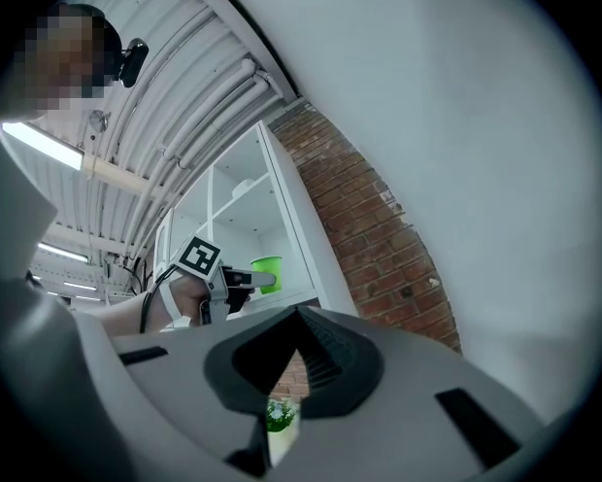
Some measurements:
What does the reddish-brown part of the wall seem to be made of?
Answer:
Brick
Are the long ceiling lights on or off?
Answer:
They are on
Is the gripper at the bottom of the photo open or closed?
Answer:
Slightly open
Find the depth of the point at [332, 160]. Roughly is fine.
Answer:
679 mm
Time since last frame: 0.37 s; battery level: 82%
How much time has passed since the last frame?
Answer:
0.37 s have passed since the last frame.
